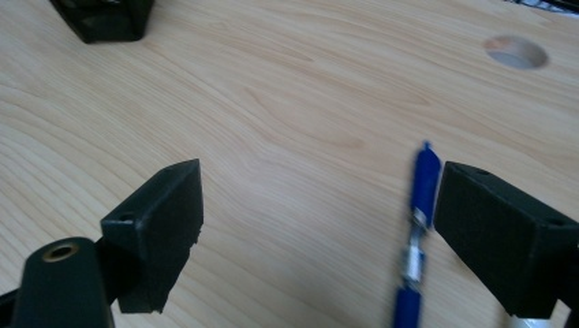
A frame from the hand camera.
A straight line from pixel [230, 198] to the pen at [418, 226] would be 0.10 metres long.
A straight line from pixel [260, 168] to pixel [264, 289] would be 0.07 metres long.
A straight line from pixel [337, 99] to pixel [354, 213] would be 0.09 metres long.
